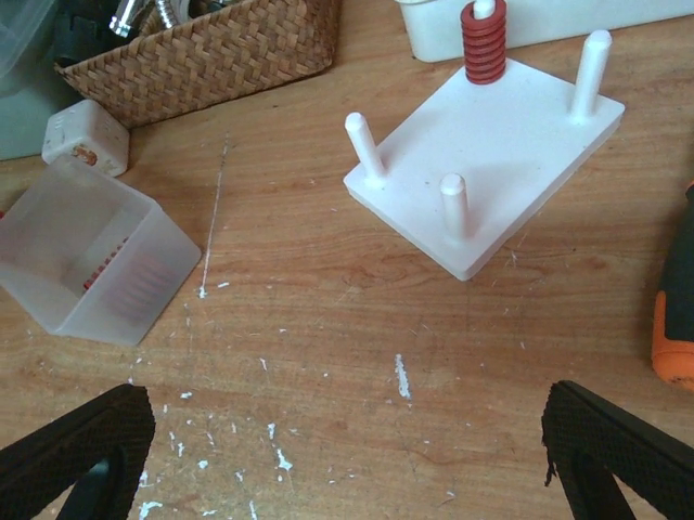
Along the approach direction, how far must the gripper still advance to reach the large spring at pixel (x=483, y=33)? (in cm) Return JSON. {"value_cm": 25.1}
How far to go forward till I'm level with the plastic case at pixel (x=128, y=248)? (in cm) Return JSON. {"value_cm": 18.1}
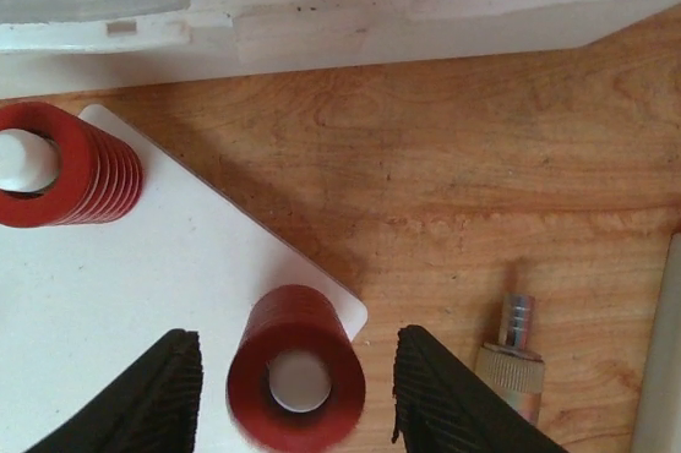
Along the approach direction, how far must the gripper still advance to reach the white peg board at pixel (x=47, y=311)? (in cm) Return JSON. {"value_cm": 4.9}
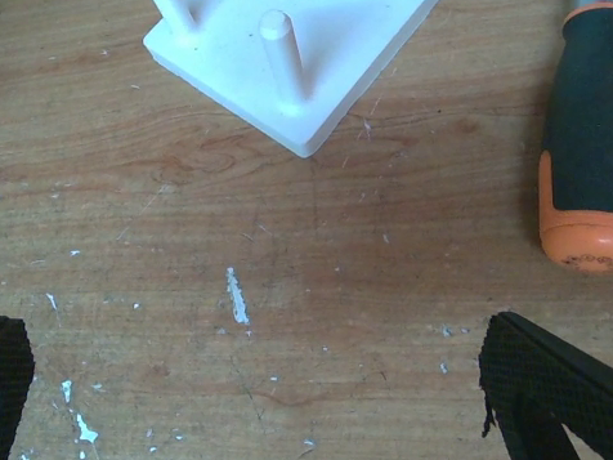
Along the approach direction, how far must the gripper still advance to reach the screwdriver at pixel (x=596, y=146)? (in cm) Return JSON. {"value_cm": 10.3}
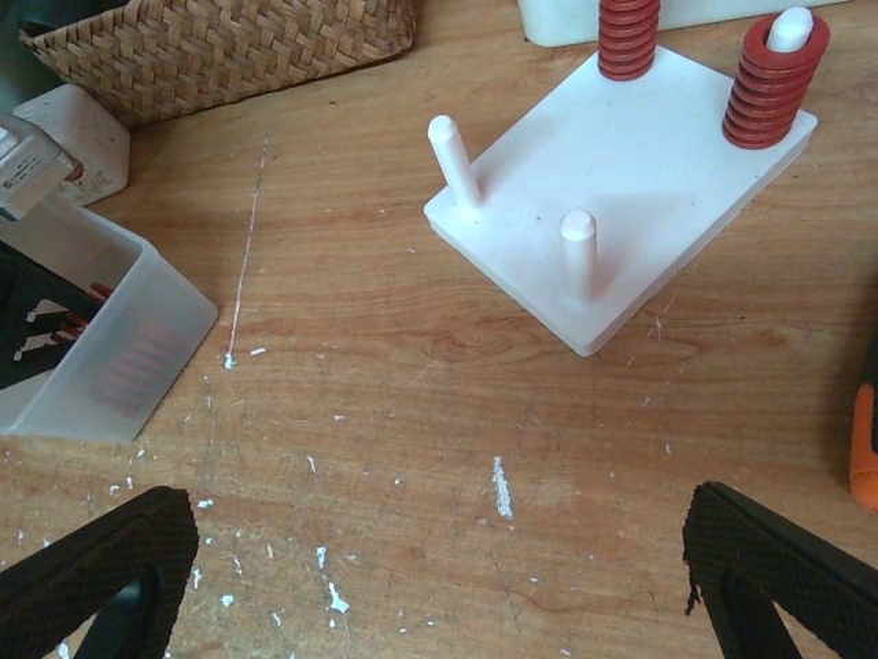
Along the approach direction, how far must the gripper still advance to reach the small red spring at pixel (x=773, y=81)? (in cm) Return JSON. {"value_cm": 17.4}
